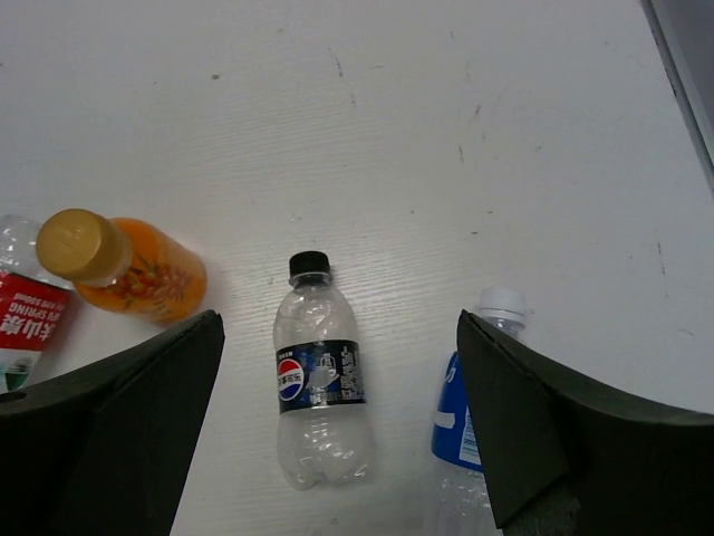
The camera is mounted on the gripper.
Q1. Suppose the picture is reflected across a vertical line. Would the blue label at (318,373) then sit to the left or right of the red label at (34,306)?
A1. left

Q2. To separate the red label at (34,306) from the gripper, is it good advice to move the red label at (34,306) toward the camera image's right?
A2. no

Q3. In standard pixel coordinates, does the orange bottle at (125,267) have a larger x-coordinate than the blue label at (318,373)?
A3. no

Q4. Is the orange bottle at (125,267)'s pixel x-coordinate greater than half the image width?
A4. no

